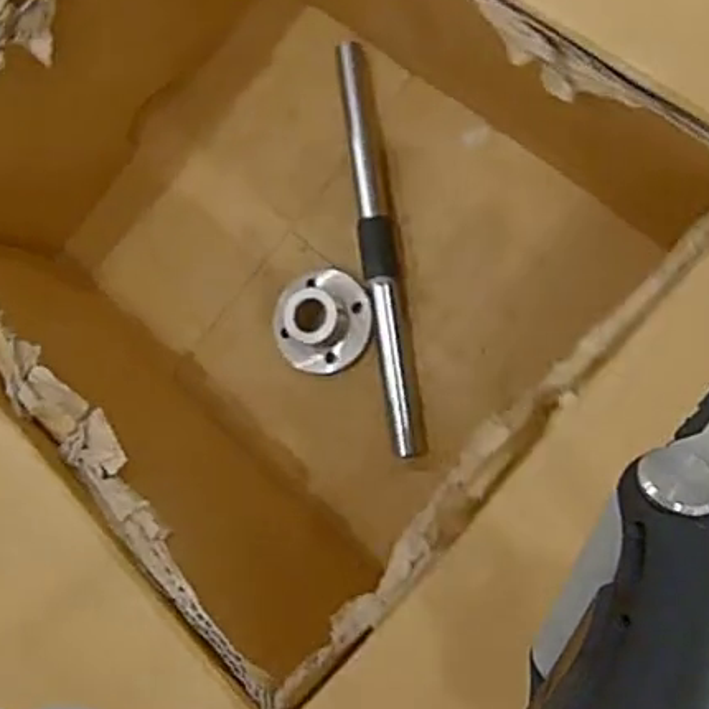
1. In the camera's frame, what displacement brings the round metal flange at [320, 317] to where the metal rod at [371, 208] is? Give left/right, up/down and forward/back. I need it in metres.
0.026 right / 0.058 up / 0.012 back
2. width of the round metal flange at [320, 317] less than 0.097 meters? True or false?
True
